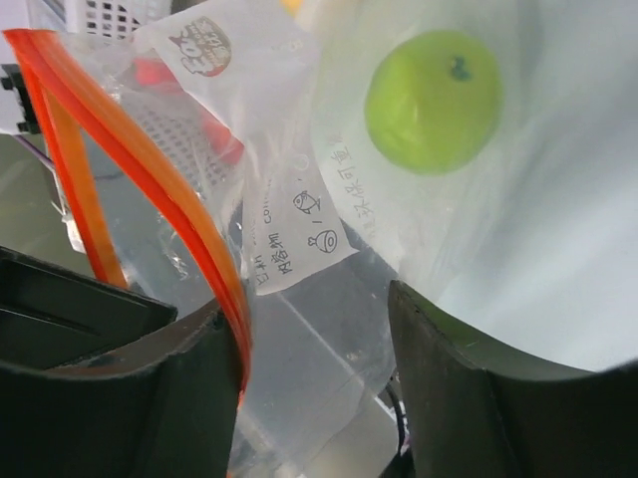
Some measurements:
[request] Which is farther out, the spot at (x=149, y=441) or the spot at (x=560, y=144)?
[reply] The spot at (x=560, y=144) is farther.
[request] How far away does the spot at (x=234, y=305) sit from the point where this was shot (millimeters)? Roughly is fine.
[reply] It's about 115 mm away.
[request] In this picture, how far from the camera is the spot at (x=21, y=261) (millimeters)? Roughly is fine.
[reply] Somewhere near 189 mm.
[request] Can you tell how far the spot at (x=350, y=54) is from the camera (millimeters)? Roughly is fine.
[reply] Roughly 322 mm from the viewpoint.
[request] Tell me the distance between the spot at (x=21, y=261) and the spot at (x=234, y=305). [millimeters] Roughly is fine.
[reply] Roughly 140 mm in a straight line.
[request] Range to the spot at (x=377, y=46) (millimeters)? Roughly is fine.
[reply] It's about 306 mm away.
